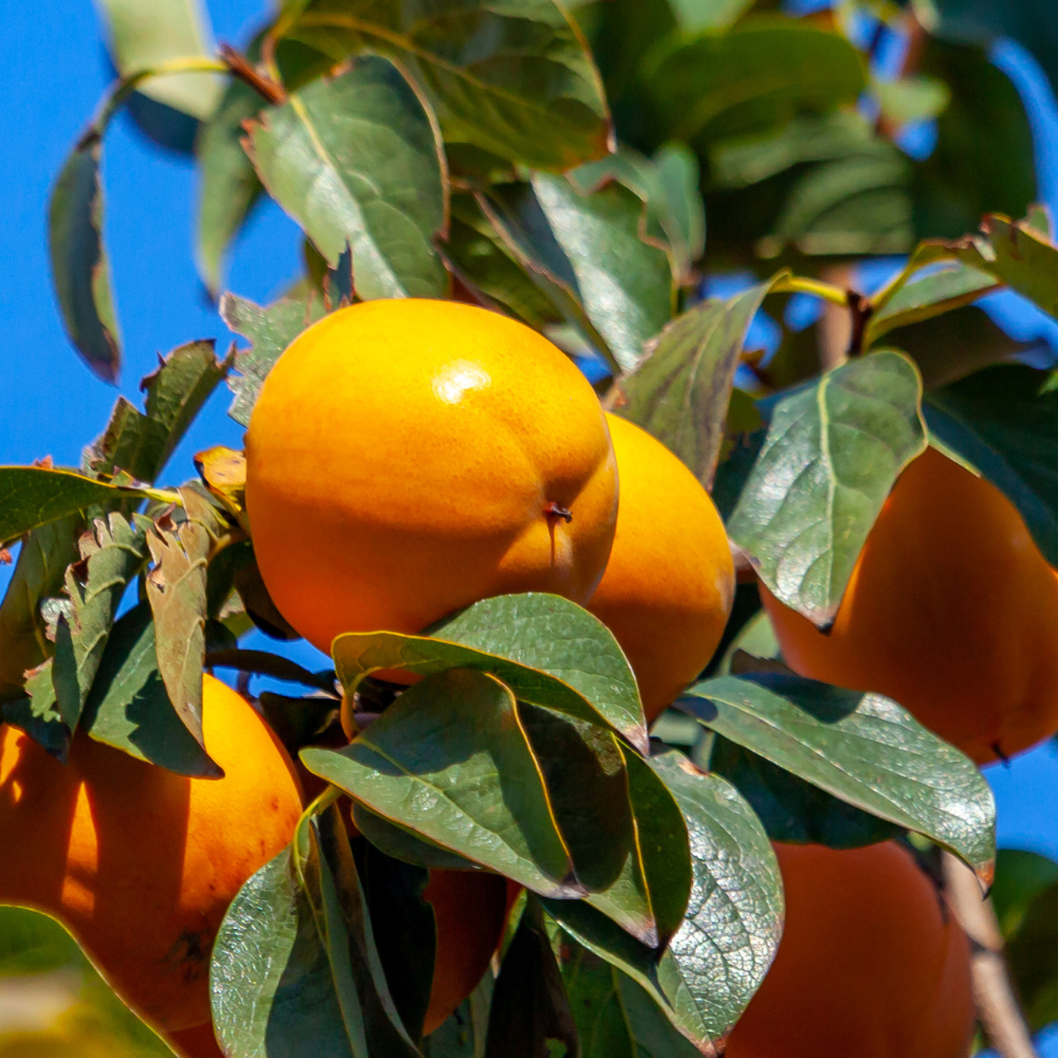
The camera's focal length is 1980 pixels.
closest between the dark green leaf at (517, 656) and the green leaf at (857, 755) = dark green leaf
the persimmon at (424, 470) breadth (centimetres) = 7.1
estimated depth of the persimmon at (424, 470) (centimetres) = 37.7
